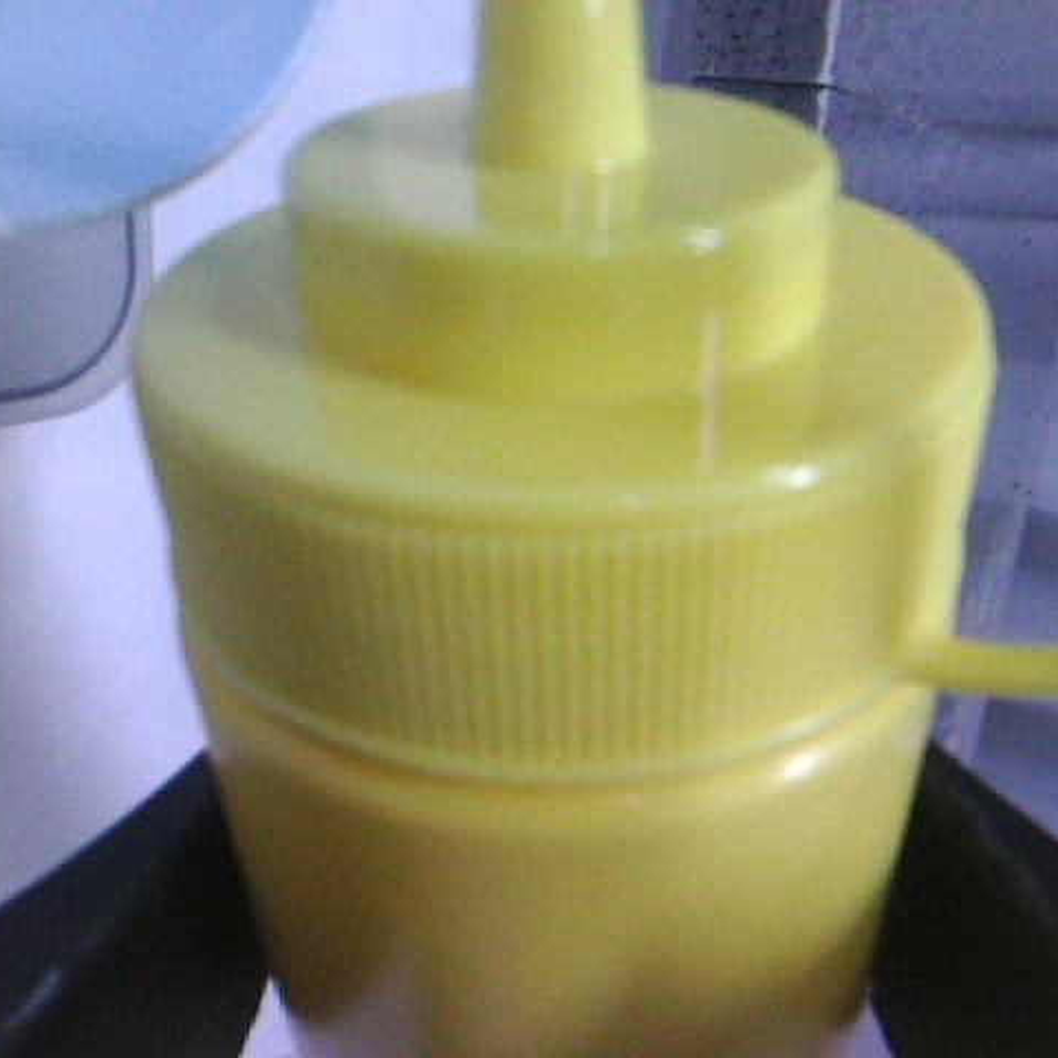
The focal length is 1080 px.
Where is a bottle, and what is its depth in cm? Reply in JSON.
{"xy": [565, 430], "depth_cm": 6.4}
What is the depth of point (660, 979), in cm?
7.9
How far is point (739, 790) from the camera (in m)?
0.071
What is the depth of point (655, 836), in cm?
7.1
